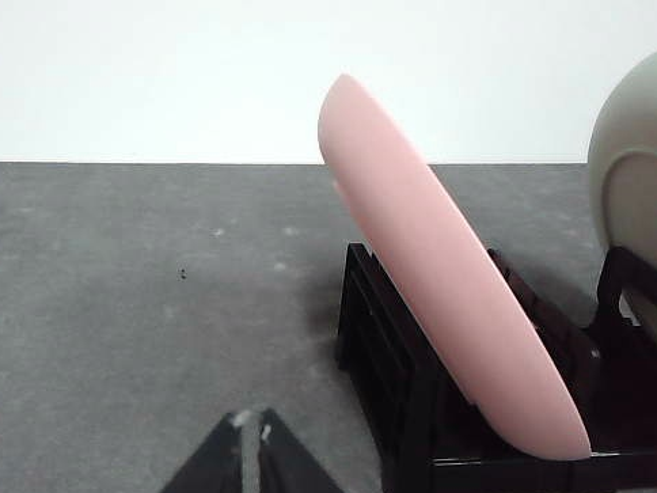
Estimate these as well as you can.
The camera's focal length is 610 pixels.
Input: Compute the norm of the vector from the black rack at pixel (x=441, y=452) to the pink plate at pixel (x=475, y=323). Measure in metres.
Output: 0.101 metres
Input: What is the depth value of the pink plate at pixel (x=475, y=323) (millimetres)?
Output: 199 millimetres
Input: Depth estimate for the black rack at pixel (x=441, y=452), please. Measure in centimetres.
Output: 27.7 centimetres
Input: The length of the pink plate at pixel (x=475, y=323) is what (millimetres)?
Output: 168 millimetres
